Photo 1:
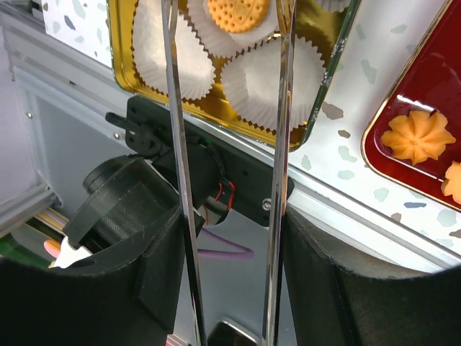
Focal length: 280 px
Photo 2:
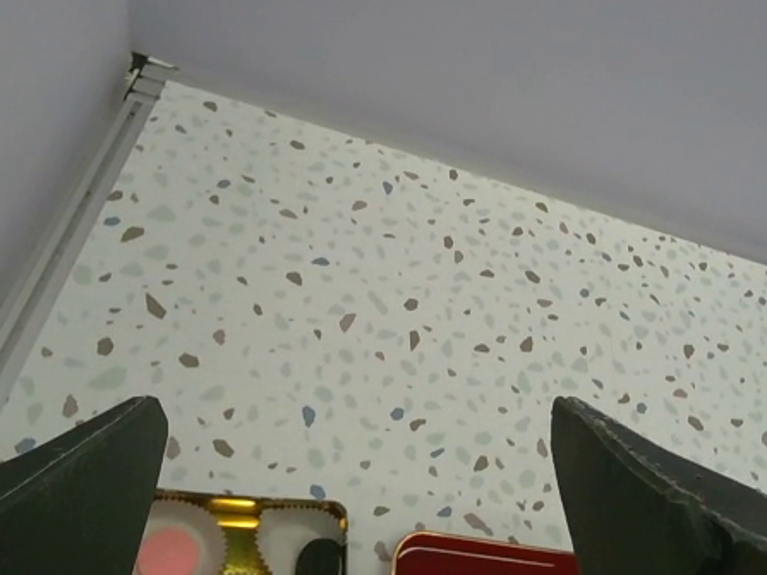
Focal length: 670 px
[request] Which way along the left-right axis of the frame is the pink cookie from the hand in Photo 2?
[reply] left
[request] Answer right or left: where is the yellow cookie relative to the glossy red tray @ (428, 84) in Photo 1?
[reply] left
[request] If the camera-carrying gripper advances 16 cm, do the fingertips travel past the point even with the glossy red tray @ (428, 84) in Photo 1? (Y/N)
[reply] Y
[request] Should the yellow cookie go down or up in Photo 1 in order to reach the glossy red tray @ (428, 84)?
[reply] down
